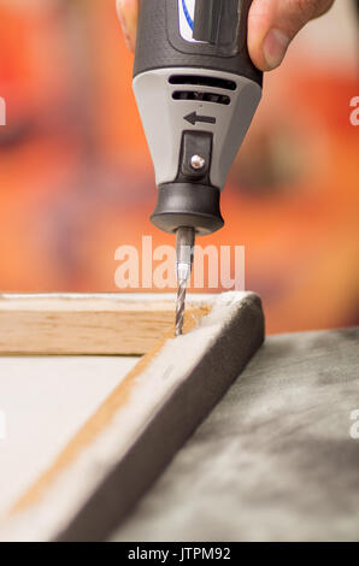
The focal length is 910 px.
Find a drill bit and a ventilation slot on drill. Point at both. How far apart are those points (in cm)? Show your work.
Drill bit: pixel (183, 271), depth ≈ 37.6 cm
Ventilation slot on drill: pixel (202, 81), depth ≈ 36.2 cm
Gap in the image plane ≈ 7.6 cm
Depth gap = 37.6 - 36.2 = 1.4 cm
Total distance = √(gap in the image plane² + depth gap²) = √(7.6² + 1.4²) = 7.7 cm
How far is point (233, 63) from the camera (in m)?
0.363
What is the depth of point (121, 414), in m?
0.289
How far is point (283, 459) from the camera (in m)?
0.290
